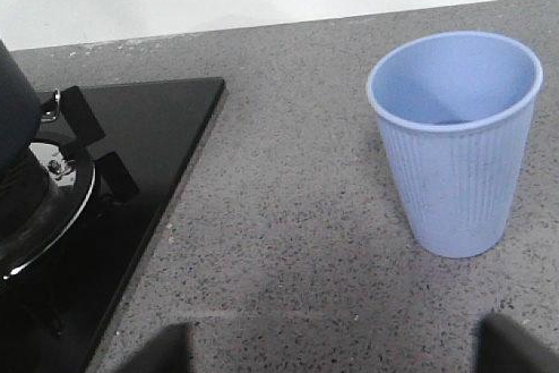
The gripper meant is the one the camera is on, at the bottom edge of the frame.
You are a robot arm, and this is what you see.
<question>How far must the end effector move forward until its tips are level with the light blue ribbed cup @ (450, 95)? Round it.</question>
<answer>approximately 22cm</answer>
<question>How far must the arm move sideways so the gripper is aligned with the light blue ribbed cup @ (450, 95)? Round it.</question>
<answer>right: 7cm</answer>
